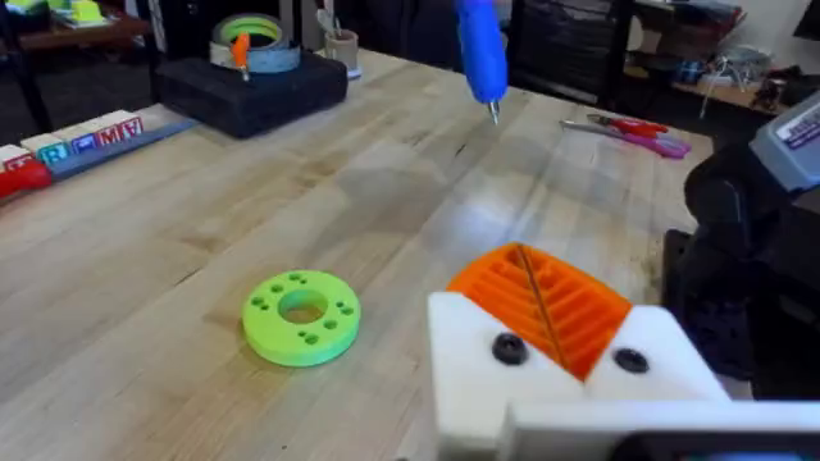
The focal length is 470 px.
Does the lime-green disc measure wider than 6 inches across?
Answer: no
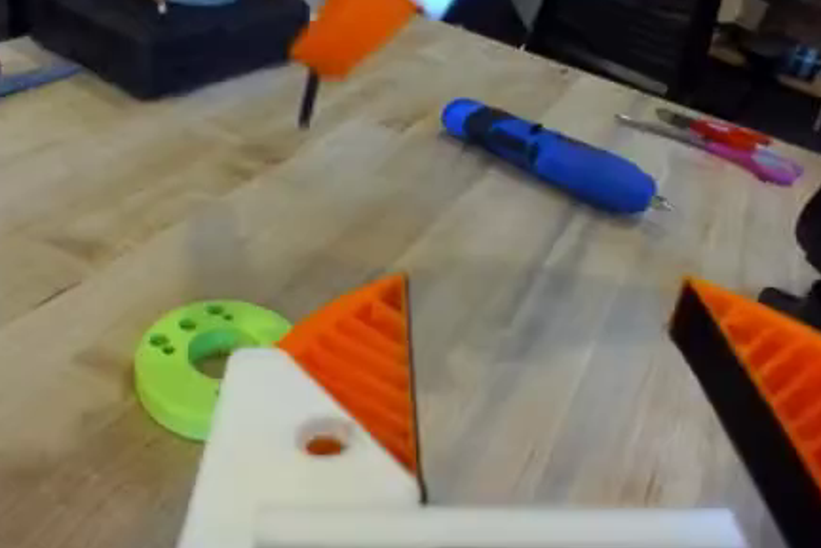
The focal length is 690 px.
Does the blue screwdriver measure wider than 3 inches across?
Answer: no
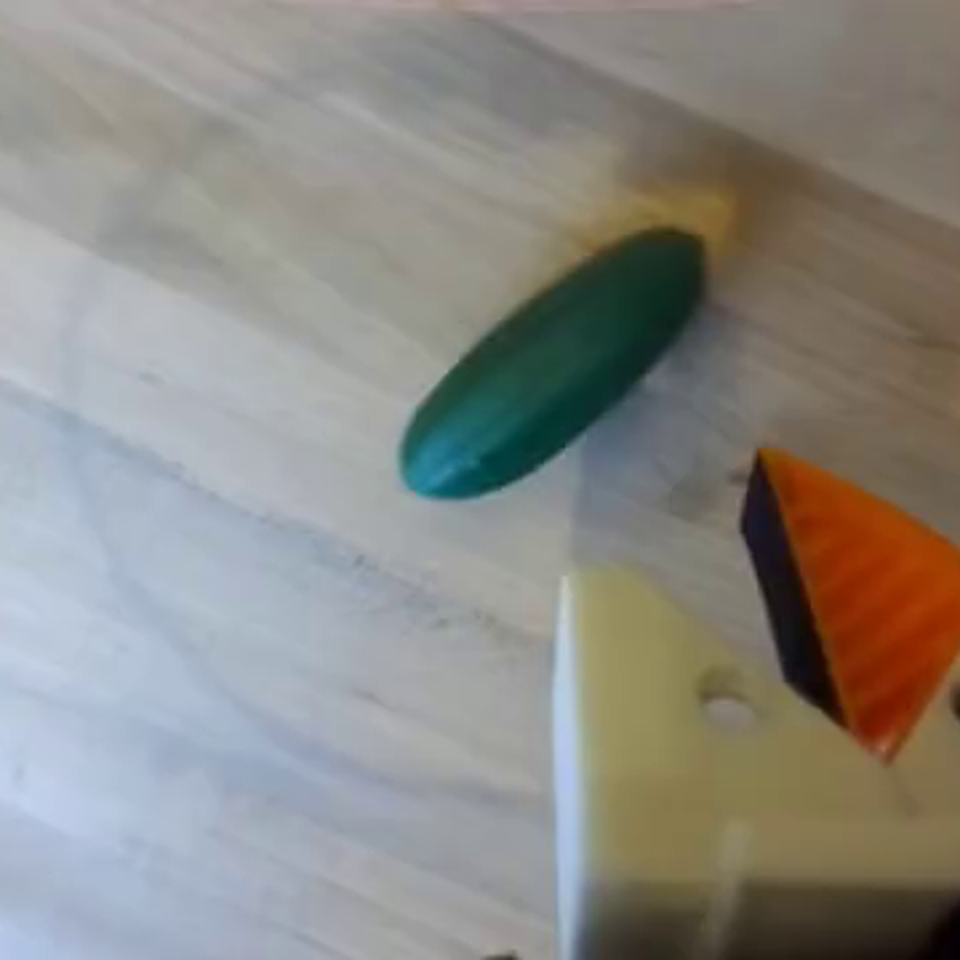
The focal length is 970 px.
Does the dark green vegetable measure wider than 2 inches across?
Answer: no
